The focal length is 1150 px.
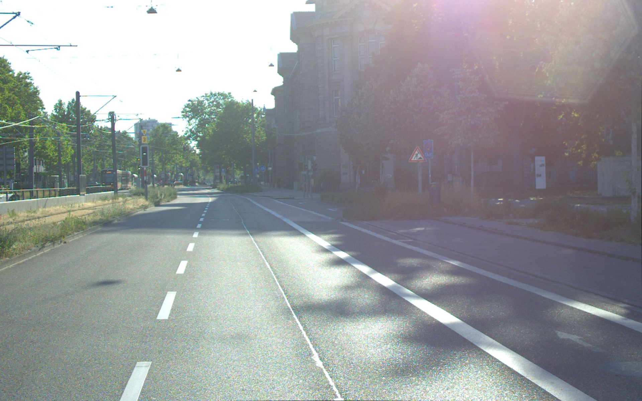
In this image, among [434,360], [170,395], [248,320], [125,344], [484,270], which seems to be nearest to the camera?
[170,395]

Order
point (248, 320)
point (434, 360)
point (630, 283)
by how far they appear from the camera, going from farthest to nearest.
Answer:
point (630, 283) → point (248, 320) → point (434, 360)

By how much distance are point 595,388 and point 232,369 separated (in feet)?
9.30

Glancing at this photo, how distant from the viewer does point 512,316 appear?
12.8m

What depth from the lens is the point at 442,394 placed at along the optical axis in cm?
824

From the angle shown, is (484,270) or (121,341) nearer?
(121,341)

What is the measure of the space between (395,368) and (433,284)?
716 centimetres

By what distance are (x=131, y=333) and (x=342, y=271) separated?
7656 mm

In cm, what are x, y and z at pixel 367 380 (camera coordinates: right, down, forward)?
(37, 141, 882)

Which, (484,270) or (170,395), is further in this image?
(484,270)

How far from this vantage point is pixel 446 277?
1766cm

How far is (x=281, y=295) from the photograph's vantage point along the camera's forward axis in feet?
48.6

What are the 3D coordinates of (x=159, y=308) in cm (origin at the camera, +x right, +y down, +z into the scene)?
(-186, 130, 1337)

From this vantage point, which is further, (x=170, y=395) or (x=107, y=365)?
(x=107, y=365)

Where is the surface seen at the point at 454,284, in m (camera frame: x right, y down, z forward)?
(1.97, 1.27, 16.55)

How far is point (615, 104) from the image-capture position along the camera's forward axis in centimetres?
2538

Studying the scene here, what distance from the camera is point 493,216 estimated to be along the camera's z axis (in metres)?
35.4

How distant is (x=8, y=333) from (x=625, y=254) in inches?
497

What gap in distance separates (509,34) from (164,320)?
163ft

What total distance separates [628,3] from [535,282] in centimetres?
988

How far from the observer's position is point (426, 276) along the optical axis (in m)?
17.8

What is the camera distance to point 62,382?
859 cm

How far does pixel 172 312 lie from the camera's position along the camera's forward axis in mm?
13060
